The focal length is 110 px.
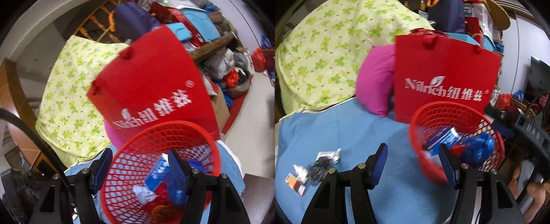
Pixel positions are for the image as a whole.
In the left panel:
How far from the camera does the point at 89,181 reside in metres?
0.064

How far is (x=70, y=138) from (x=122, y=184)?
1.040m

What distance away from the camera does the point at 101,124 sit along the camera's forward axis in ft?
3.340

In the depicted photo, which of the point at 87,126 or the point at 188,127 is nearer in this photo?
the point at 188,127

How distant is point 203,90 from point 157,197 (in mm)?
251

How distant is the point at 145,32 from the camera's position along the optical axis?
44.6cm

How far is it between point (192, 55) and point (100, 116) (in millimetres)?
965

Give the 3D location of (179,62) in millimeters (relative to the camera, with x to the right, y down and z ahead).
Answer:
(78, -112, 168)

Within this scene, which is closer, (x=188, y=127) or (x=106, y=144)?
(x=188, y=127)

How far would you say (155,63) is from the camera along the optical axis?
7.01 inches

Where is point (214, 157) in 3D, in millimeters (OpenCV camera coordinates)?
(101, 48, 108)

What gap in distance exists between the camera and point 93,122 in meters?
1.032

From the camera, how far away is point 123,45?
0.542 metres

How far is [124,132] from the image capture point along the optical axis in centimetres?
35.7

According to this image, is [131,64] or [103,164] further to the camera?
[131,64]

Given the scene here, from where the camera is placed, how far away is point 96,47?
72.1 centimetres

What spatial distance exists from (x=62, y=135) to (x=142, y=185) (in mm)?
1131
